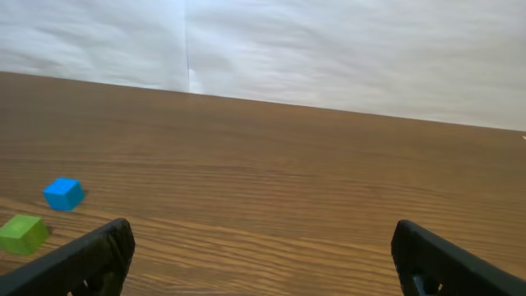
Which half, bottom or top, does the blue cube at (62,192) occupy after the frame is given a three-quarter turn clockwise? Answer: bottom
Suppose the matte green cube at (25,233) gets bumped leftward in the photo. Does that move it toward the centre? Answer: no
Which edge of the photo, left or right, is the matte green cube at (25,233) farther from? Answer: right
